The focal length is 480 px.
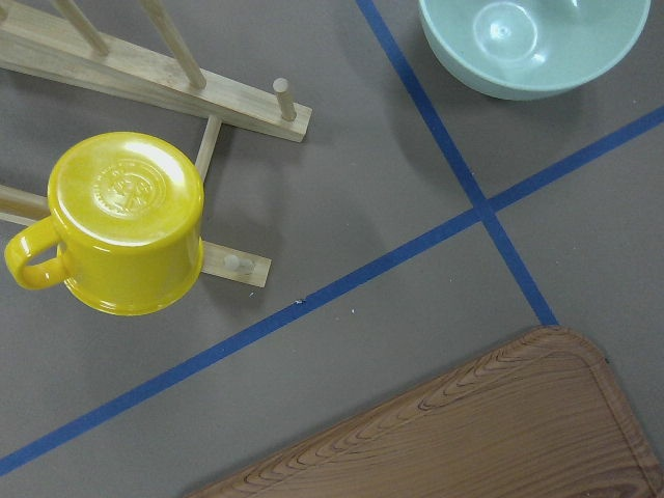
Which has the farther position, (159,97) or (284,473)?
(159,97)

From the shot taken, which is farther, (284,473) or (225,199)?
(225,199)

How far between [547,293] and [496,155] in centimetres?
9.6

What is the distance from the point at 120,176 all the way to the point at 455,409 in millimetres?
225

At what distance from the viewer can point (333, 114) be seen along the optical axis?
325mm

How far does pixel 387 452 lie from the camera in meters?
0.288

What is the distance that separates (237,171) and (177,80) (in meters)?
0.066

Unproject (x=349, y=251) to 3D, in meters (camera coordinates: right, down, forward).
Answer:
(0.011, 0.000, 0.315)

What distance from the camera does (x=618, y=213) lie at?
0.316 metres

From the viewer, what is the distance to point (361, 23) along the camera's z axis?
0.332m

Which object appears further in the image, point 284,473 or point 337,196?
point 337,196

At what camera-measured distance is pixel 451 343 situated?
0.308 meters

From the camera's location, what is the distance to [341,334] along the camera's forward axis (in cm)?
31.0

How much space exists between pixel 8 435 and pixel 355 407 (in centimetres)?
22.3

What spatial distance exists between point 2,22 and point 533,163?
12.97 inches

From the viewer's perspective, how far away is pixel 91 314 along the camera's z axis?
31.4cm

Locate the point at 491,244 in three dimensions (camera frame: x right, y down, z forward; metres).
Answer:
(0.104, -0.004, 0.315)

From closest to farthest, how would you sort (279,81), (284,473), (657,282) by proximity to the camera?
(279,81), (284,473), (657,282)

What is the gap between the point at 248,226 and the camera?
31.8 centimetres

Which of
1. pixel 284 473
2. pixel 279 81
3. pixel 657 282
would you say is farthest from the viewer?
pixel 657 282

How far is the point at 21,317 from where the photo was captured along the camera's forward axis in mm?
314

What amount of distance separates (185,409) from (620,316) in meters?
0.285

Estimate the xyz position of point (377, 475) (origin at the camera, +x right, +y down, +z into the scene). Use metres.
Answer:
(0.027, 0.134, 0.286)
